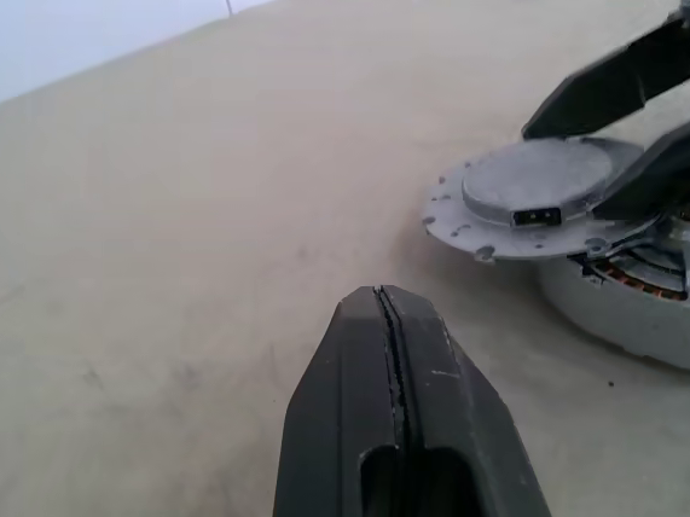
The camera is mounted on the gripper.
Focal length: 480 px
(1) Is the housing located at (661, 313) farther from the camera than the surface at (79, 407), or is it the other way around?
Solution: The surface at (79, 407) is more distant.
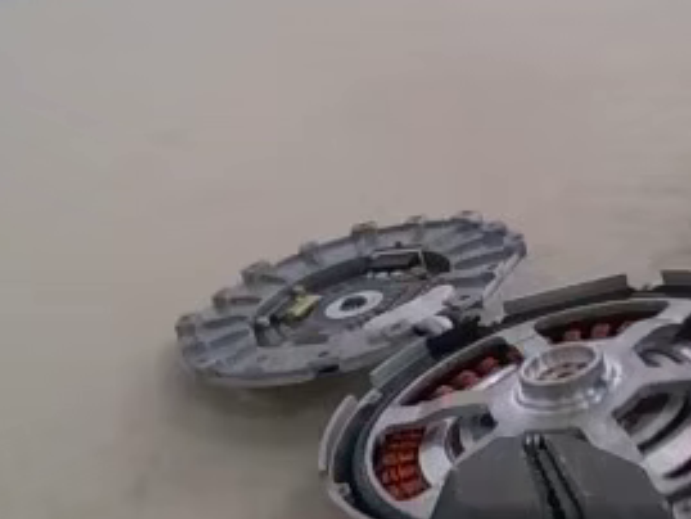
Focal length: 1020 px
(2) Is the surface at (669, 317) farther from the camera than the surface at (473, 499), or is it the other way around?
Solution: The surface at (669, 317) is more distant.
